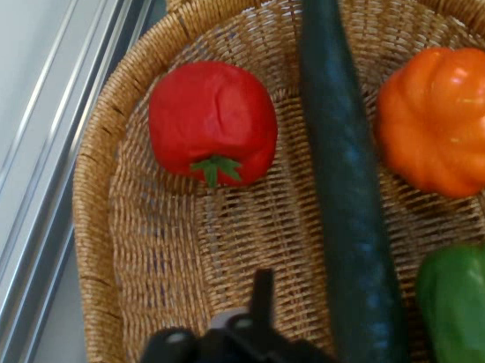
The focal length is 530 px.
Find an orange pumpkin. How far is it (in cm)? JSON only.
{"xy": [452, 128], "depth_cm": 27.1}
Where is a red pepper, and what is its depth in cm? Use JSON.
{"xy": [212, 113], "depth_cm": 29.4}
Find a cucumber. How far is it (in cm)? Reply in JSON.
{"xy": [368, 324], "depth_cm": 25.8}
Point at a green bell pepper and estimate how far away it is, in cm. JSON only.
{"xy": [454, 274], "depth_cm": 24.6}
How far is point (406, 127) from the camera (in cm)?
28.5
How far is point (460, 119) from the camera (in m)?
0.267
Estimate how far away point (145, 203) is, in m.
0.330
